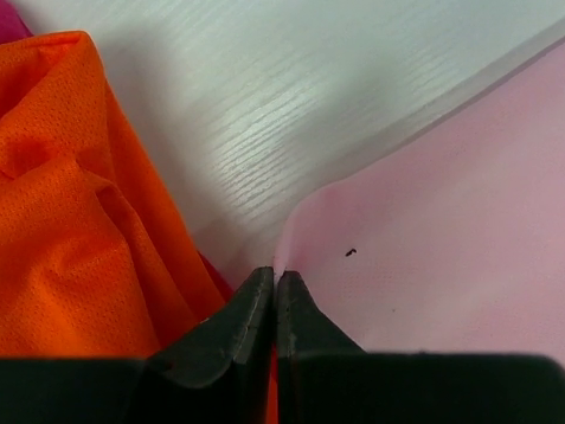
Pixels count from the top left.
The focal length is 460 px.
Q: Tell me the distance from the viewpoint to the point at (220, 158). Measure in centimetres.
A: 17.5 centimetres.
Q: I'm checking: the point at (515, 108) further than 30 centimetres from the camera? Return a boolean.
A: False
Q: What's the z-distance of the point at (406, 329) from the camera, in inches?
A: 6.8 inches.
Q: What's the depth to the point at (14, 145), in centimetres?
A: 12.2 centimetres.
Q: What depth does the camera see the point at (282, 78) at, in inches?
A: 6.5 inches.
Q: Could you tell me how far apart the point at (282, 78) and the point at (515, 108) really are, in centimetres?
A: 8.0 centimetres.
